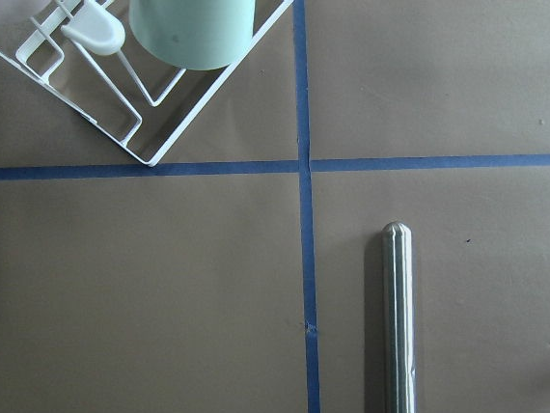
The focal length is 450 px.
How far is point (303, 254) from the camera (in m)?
0.366
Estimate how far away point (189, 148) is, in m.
0.359
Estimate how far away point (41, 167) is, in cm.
35.0
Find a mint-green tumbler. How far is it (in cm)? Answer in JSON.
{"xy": [192, 34], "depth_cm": 24.9}
